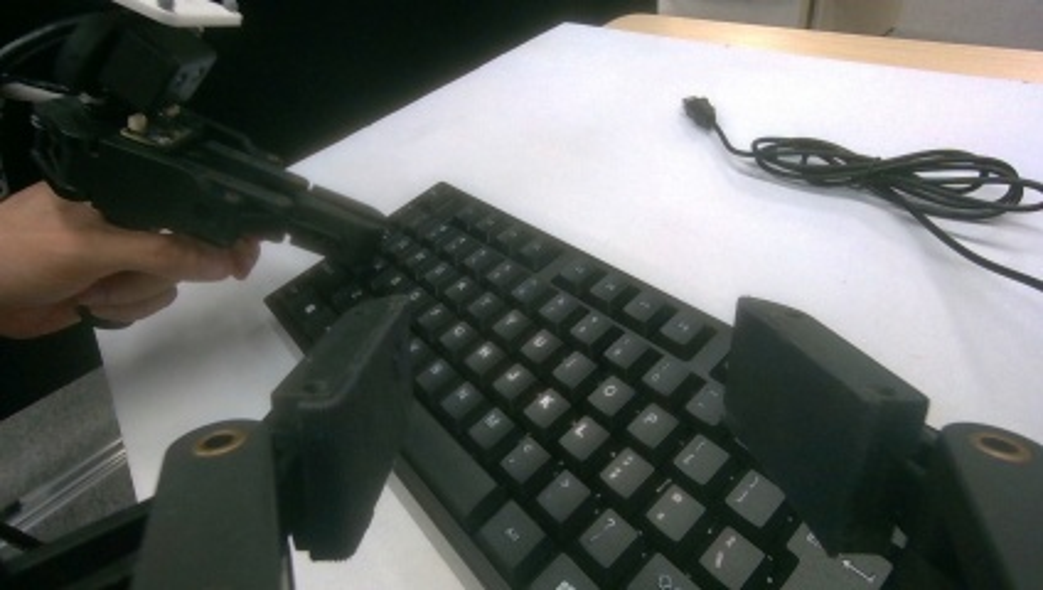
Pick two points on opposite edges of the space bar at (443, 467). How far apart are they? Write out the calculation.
True span ≈ 1.8 cm
Edges: (426, 483), (464, 448)
Span in the image = sqrt((464 - 426)^2 + (483 - 448)^2) = 52 px
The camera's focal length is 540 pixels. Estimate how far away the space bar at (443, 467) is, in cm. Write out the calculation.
Depth = focal length * true span / span in the image = 540 * 1.8 / 52 = 18.7 cm
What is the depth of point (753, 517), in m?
0.15
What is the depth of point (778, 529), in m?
0.15
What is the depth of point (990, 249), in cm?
23.1
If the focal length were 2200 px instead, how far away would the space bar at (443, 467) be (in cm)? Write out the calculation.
Depth = focal length * true span / span in the image = 2200 * 1.8 / 52 = 76.2 cm
